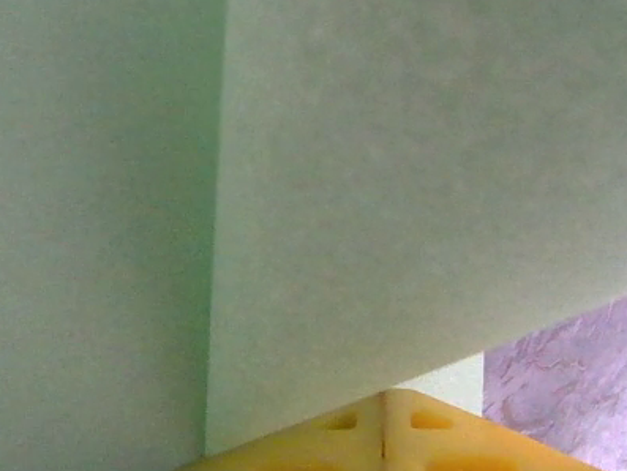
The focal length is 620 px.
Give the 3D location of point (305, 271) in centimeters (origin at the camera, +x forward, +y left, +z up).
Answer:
(6.6, 0.1, -0.4)

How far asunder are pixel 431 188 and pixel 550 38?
20 millimetres

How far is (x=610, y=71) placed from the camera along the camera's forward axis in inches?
2.57

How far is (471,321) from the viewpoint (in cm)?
8.0

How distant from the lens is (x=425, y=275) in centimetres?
7.2

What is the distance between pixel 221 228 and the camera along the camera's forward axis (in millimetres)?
62

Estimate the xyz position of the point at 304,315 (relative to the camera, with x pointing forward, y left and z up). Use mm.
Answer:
(69, 1, -9)

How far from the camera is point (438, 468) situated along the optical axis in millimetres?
71

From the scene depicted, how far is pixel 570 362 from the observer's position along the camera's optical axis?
0.179 meters

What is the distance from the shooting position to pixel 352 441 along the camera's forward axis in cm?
7.5

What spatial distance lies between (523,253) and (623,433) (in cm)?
26.0

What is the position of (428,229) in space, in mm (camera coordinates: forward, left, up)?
(68, -13, 1)

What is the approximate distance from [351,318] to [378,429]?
0.016m

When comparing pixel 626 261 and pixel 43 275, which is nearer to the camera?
pixel 43 275

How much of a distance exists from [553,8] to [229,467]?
6.0 cm

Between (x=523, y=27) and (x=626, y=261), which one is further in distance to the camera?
(x=626, y=261)

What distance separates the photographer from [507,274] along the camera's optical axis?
77mm

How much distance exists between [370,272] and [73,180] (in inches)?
1.27

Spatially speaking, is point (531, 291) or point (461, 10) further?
point (531, 291)

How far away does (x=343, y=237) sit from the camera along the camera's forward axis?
0.214 ft

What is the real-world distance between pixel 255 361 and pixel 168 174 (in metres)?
0.025
